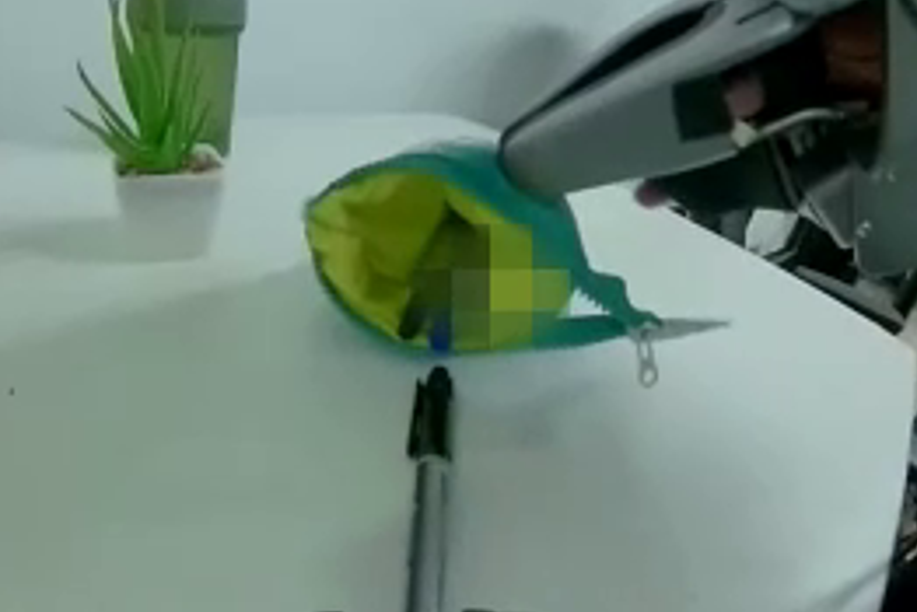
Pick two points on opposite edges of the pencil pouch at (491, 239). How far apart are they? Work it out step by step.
Actual size: about 8.3 cm
Edges: (485, 141), (499, 350)
Size in the image = sqrt((499 - 485)^2 + (350 - 141)^2) = 209 px
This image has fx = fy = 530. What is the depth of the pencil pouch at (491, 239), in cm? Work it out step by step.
Distance from the camera = focal length * actual size / size in the image = 530 * 8.3 / 209 = 21.0 cm
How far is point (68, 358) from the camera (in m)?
0.181
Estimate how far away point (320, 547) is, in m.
0.139
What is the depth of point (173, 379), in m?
0.182
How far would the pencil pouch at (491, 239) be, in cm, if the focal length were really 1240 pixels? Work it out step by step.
Distance from the camera = focal length * actual size / size in the image = 1240 * 8.3 / 209 = 49.2 cm
